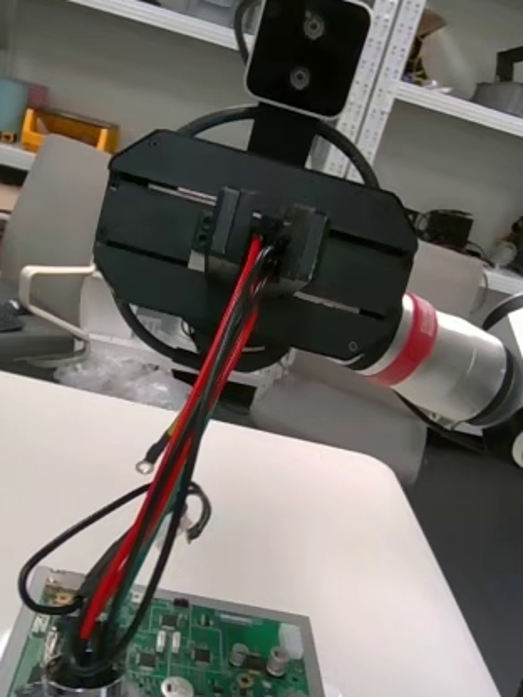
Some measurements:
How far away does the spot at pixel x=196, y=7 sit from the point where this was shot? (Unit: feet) About 8.1 feet.
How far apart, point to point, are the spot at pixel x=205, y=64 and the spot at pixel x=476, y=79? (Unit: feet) About 3.9 feet.
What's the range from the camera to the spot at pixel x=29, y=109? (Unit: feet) About 8.6 feet.
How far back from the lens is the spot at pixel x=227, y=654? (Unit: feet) About 1.3 feet.
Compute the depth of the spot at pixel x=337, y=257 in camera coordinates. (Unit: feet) About 0.9 feet.
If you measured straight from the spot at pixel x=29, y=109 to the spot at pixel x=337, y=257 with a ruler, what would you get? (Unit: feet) About 8.9 feet.
